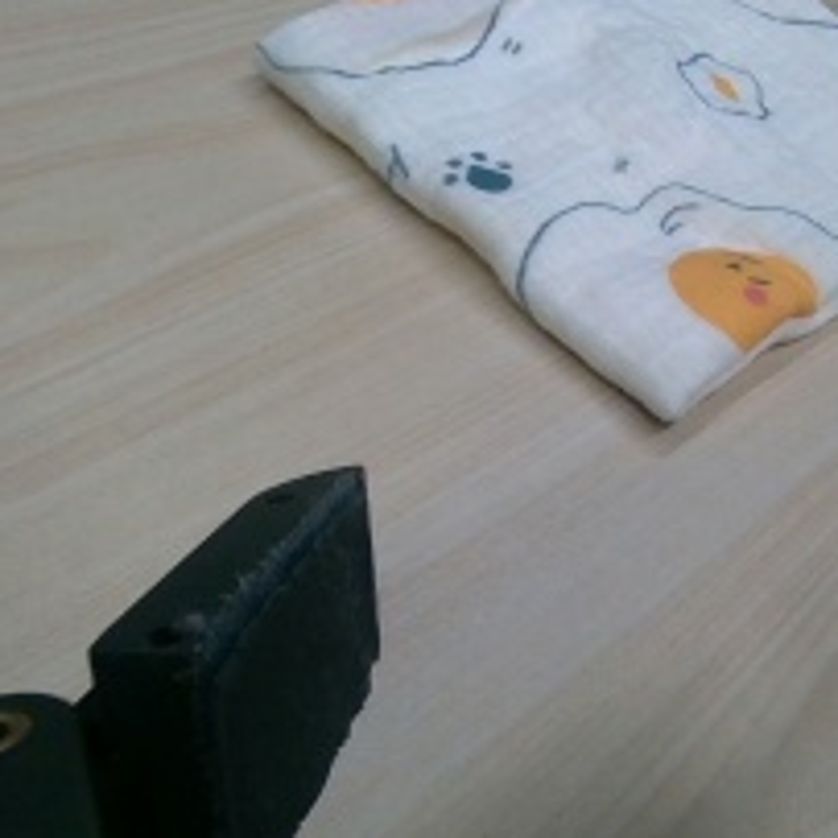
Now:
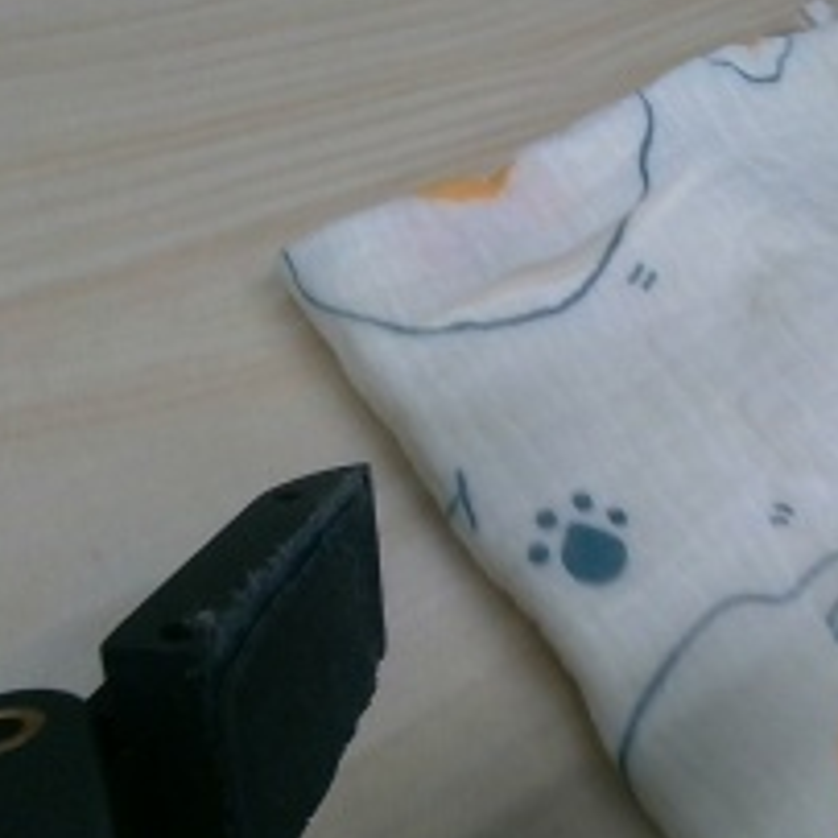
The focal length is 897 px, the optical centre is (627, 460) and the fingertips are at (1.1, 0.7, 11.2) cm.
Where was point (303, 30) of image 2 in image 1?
out of view
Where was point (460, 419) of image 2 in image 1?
[390, 116]
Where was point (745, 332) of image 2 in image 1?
[588, 71]
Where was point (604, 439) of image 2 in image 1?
[492, 127]
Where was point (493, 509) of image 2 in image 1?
[418, 161]
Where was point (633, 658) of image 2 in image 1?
[519, 223]
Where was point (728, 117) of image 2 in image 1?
out of view
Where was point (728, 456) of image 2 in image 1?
[580, 134]
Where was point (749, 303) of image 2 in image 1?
[590, 57]
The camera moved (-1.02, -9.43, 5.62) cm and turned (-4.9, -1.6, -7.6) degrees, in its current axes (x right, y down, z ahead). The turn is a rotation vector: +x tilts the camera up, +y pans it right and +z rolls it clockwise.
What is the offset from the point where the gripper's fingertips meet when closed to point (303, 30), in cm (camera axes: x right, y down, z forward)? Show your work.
Same point in image 1: out of view, so can't triangulate
Depth ≈ 19.4 cm
Right of the camera = (x − centre x) × depth ÷ focal length = (303 − 627) × 19.4 ÷ 897 = -7.0 cm
Down from the camera = (y − centre y) × depth ÷ focal length = (30 − 460) × 19.4 ÷ 897 = -9.3 cm
From the fingertips = (right, down, depth) − fingertips = (-7.0, -9.3, 19.4) − (1.1, 0.7, 11.2) = (-8.1, -10.0, 8.2) cm
Is that point where the fingertips would close? no
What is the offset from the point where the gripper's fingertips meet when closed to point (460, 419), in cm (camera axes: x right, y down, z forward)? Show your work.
Same point in image 1: (390, 116)
Lens distortion: small
With the camera's turn undone = (390, 116) rotated by (4.9, 1.6, 7.6) degrees = (462, -1)
Shift in y = -1 − 419 = -420 px
Pixels from centre = -1 − 460 = -461 px
Depth = (focal length × move down − pixels from centre × move ahead) ÷ shift = (897 × (-9.43) − (-461) × 5.62) ÷ (-420) = (-8458.71 − (-2590.82)) ÷ (-420) = -5867.89 ÷ (-420) = 14.0 cm
Right of the camera = (x − centre x) × depth ÷ focal length = (460 − 627) × 14.0 ÷ 897 = -2.6 cm
Down from the camera = (y − centre y) × depth ÷ focal length = (419 − 460) × 14.0 ÷ 897 = -0.6 cm
From the fingertips = (right, down, depth) − fingertips = (-2.6, -0.6, 14.0) − (1.1, 0.7, 11.2) = (-3.7, -1.3, 2.8) cm
Is that point where the fingertips would close? no
